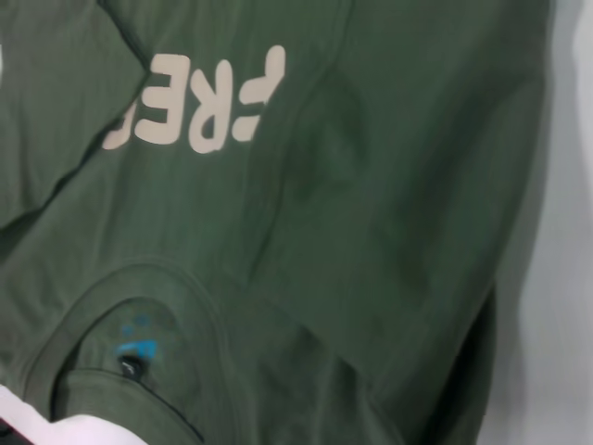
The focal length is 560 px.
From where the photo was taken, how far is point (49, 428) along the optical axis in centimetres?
36.6

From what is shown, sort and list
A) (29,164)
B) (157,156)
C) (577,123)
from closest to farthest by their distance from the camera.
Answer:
1. (577,123)
2. (157,156)
3. (29,164)

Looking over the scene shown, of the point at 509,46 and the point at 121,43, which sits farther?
the point at 121,43

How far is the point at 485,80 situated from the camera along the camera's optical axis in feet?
0.703

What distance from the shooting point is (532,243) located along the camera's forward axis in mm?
203

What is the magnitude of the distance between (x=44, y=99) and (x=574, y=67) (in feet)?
1.168

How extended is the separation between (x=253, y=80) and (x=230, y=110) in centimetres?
2.1

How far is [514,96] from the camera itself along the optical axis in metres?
0.212

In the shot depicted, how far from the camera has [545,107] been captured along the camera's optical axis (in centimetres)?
20.5

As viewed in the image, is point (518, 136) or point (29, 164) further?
point (29, 164)

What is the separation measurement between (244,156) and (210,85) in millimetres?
51

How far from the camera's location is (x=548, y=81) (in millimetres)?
205

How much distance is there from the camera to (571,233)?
19.5 cm

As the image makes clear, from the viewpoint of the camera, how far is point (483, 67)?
21.4cm

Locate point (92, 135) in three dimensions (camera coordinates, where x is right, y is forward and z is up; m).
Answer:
(-0.138, 0.372, 0.059)

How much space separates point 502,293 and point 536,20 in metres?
0.101

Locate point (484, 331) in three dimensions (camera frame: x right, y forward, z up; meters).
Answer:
(0.067, 0.209, -0.039)

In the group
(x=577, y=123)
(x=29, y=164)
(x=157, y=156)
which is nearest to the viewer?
(x=577, y=123)

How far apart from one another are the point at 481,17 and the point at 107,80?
0.825 ft

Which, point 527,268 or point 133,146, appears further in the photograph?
point 133,146

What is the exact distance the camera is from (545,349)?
0.647 feet

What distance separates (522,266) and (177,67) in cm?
22.7

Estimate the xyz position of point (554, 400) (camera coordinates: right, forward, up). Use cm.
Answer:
(8.6, 19.4, -6.0)
